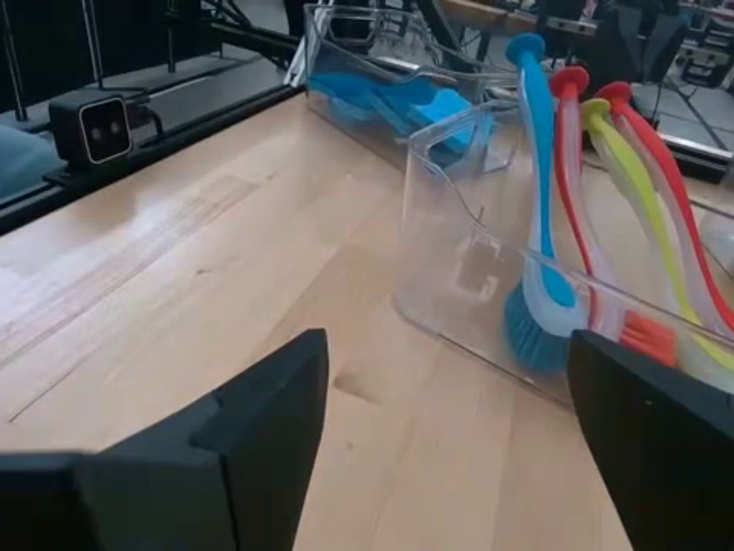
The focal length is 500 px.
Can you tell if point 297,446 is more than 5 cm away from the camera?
Yes
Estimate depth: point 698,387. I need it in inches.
Approximately 2.8 in
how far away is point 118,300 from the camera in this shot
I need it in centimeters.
Approximately 26.4 cm
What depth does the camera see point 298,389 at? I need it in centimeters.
Approximately 8.7 cm
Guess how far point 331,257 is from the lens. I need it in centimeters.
Approximately 32.1 cm
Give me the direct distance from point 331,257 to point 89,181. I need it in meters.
Approximately 0.187 m
